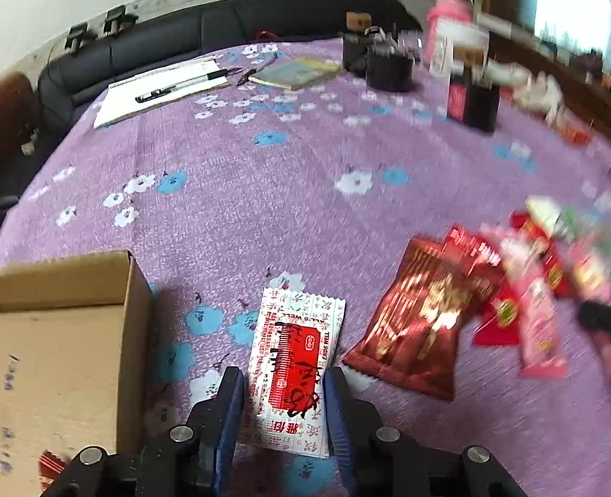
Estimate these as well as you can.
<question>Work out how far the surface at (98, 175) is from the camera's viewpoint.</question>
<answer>227 mm.</answer>
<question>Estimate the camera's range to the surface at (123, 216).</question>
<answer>189 mm.</answer>
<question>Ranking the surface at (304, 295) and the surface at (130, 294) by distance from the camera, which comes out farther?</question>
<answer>The surface at (304, 295).</answer>
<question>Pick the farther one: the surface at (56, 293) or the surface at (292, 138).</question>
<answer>The surface at (292, 138).</answer>
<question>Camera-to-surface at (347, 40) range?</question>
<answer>349 mm.</answer>
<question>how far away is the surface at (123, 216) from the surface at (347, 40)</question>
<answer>361 mm.</answer>
